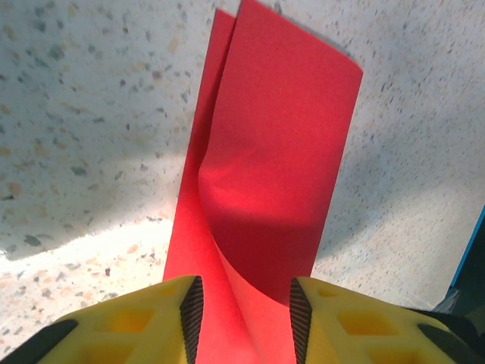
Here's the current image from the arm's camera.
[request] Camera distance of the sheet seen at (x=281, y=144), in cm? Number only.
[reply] 14.3
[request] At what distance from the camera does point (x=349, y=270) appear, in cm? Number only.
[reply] 24.3
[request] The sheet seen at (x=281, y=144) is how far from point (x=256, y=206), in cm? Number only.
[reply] 3.3
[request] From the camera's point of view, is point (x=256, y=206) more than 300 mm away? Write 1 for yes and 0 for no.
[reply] 0
